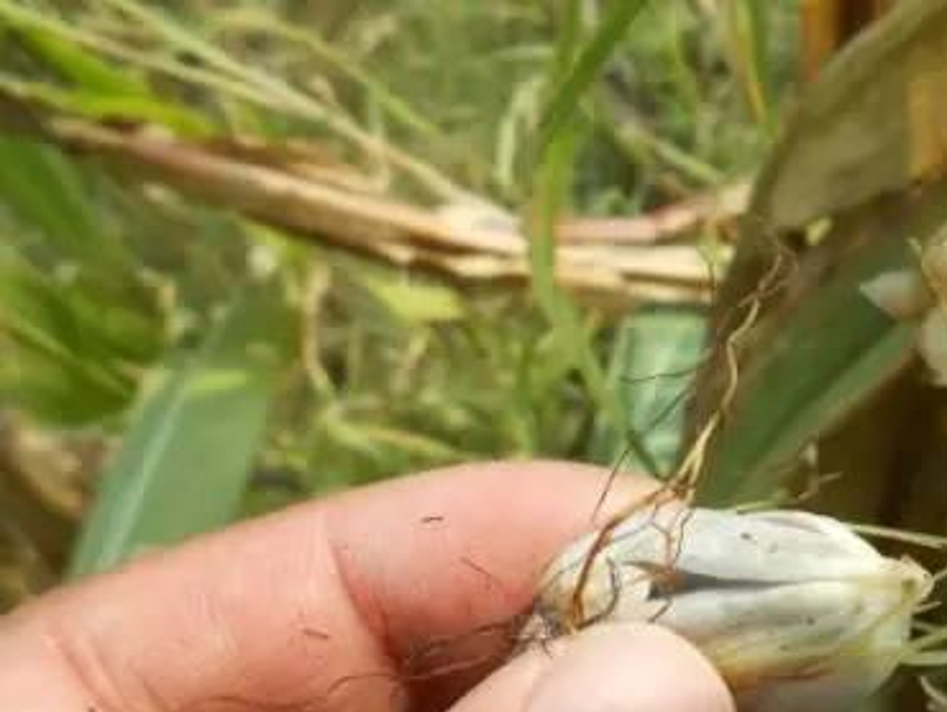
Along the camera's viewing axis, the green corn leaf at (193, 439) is 99.1 cm out.
